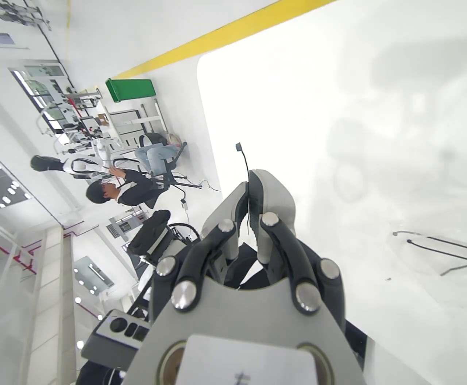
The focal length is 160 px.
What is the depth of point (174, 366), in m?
0.045
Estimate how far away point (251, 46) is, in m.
0.274
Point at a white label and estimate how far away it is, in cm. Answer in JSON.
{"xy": [211, 361], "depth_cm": 4.3}
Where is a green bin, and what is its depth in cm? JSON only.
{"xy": [120, 88], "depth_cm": 192.3}
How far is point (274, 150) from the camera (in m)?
0.332
